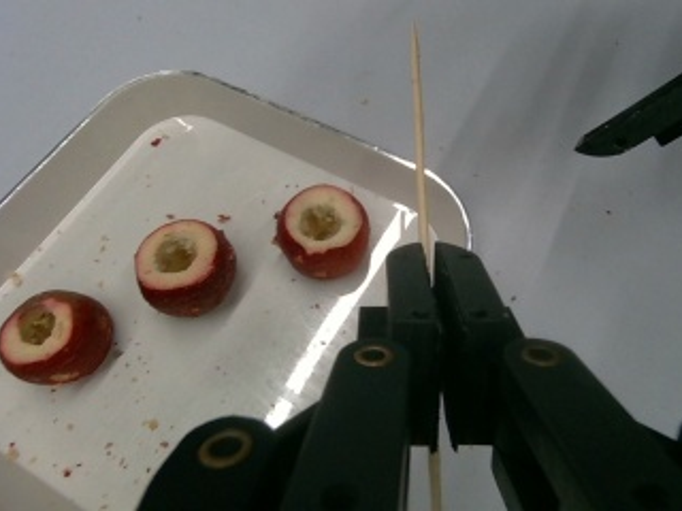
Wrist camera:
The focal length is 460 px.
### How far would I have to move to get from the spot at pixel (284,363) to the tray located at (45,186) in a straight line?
approximately 4.3 in

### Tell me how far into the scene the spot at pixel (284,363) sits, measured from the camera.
approximately 6.0 in

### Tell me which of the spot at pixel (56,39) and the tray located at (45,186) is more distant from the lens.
the spot at pixel (56,39)

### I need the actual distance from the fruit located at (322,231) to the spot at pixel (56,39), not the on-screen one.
approximately 6.9 in

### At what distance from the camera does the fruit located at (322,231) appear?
approximately 6.0 in

